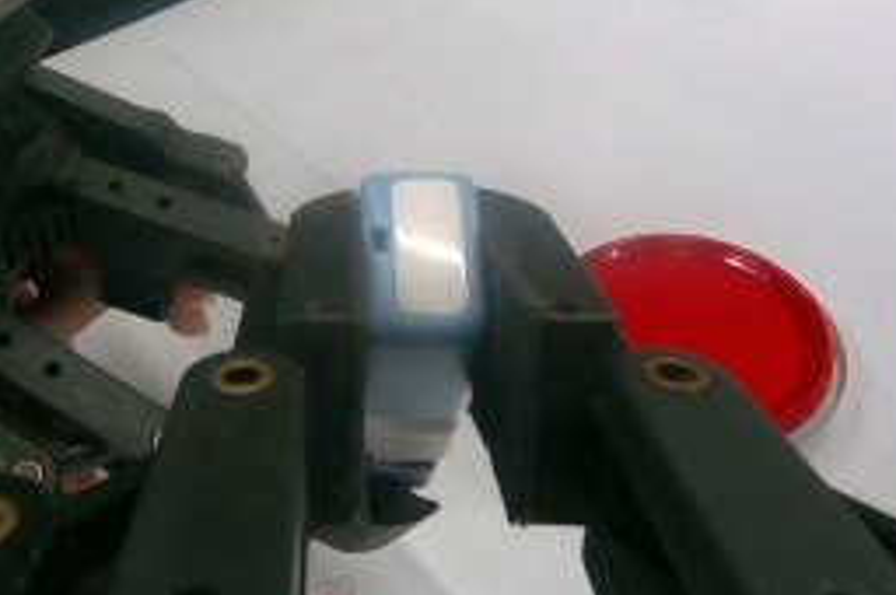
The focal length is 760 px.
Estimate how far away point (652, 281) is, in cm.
22.7
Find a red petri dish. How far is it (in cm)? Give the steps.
Pixel: (708, 302)
Endpoints: (605, 246), (837, 384)
Size in pixels = √((837 - 605)² + (384 - 246)²) = 270 px
Physical size ≈ 7.2 cm
Depth = focal length × physical size / size in pixels = 760 × 7.2 / 270 = 20.3 cm
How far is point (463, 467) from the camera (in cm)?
20.8
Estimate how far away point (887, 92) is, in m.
0.292
